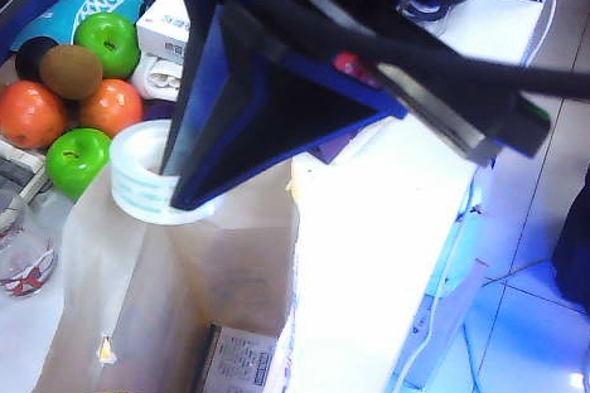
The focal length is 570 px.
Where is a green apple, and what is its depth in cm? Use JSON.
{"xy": [107, 34], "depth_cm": 66.9}
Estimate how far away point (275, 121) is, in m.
0.188
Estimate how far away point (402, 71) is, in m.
0.131
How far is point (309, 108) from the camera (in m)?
0.184
